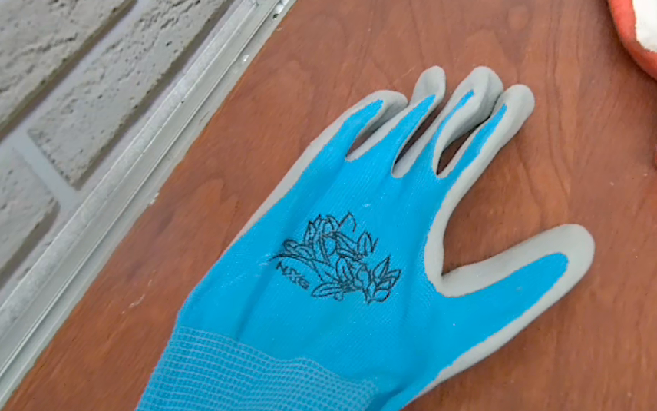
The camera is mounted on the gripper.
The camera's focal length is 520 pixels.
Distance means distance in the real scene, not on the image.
[request] Tell me the distance between pixel (x=117, y=193) and pixel (x=313, y=13).
[reply] 0.164 m
[request] From where the camera stands, is pixel (x=221, y=332) or pixel (x=552, y=166) closer?
[reply] pixel (x=221, y=332)
[request] Between pixel (x=629, y=24) and pixel (x=117, y=193), which is nearer the lens?
[reply] pixel (x=629, y=24)
